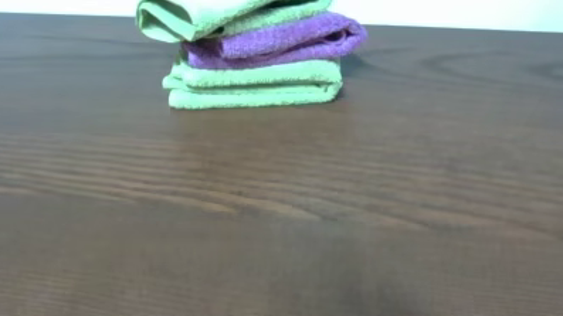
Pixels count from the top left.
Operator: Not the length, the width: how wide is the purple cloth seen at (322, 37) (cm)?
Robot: About 3.2 centimeters.
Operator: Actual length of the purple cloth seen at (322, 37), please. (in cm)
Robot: About 16.1 centimeters.
